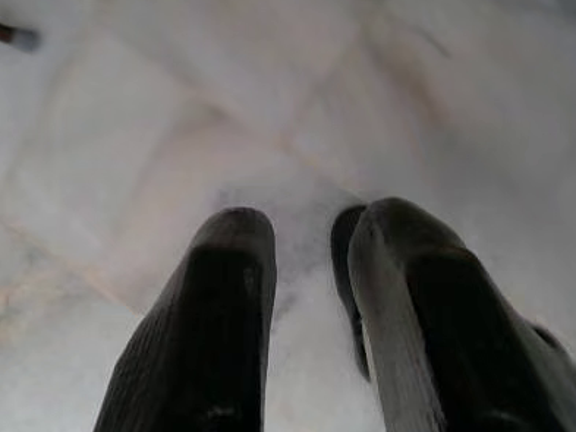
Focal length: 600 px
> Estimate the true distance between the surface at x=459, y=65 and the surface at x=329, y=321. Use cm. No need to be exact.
33 cm.
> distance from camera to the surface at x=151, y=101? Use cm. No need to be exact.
68 cm.
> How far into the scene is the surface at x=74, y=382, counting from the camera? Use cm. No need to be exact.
68 cm.
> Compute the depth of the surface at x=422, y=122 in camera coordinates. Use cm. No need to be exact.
67 cm.
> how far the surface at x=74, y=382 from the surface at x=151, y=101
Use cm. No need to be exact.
34 cm.
